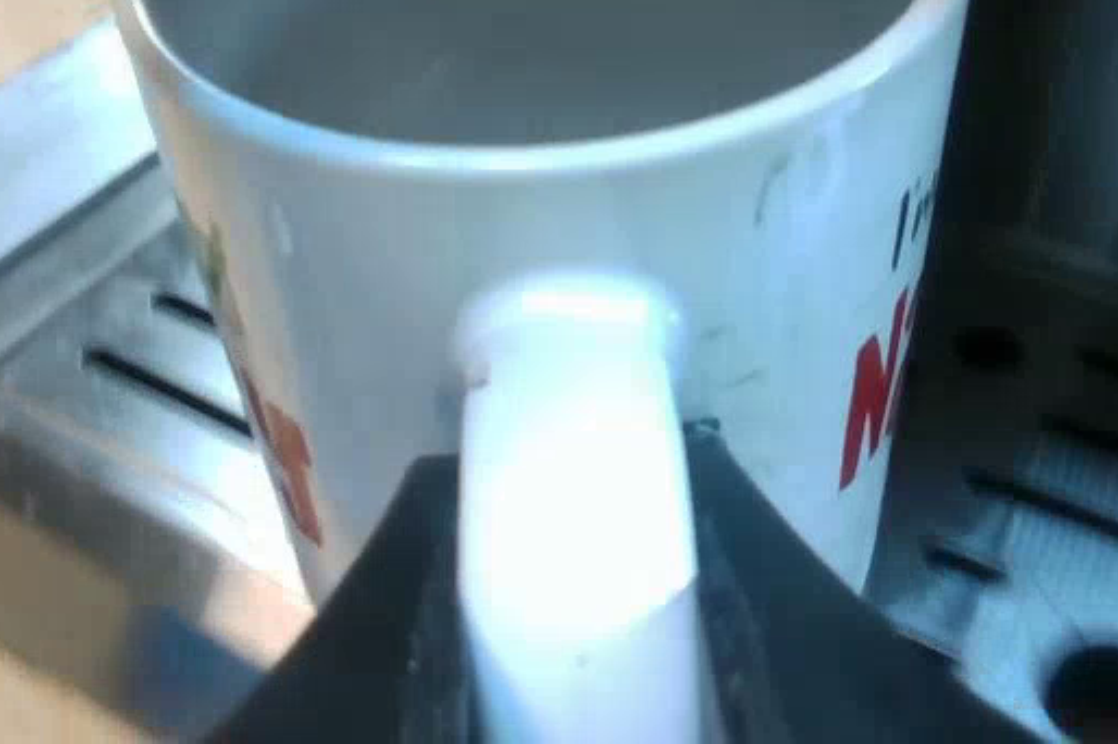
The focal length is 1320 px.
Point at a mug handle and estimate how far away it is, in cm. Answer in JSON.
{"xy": [570, 418], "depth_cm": 10.0}
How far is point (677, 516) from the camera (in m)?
0.092
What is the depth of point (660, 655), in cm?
8.6
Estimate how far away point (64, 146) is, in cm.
25.9
